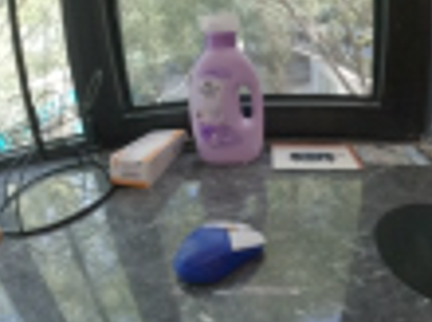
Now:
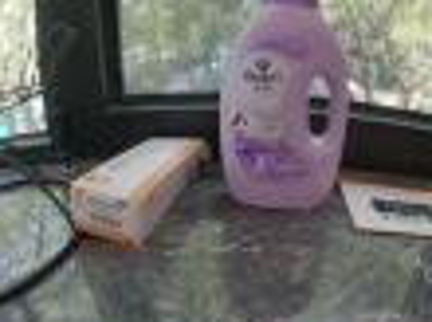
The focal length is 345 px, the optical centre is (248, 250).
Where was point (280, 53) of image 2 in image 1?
[216, 76]
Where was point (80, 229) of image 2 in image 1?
[115, 183]
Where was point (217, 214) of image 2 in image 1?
[195, 170]
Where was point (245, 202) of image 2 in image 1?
[209, 160]
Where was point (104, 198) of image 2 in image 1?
[128, 162]
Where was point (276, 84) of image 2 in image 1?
[217, 93]
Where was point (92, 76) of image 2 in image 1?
[112, 95]
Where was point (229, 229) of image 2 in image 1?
[199, 175]
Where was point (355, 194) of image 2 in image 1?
[280, 151]
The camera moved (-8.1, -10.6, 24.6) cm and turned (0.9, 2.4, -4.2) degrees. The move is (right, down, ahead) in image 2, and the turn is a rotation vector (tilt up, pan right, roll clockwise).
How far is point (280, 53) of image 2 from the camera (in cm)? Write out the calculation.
In image 1: (216, 76)
Lens distortion: too large to triangulate
Estimated depth: about 26.9 cm
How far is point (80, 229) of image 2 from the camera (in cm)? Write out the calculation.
In image 1: (115, 183)
Lens distortion: too large to triangulate
Estimated depth: about 31.5 cm
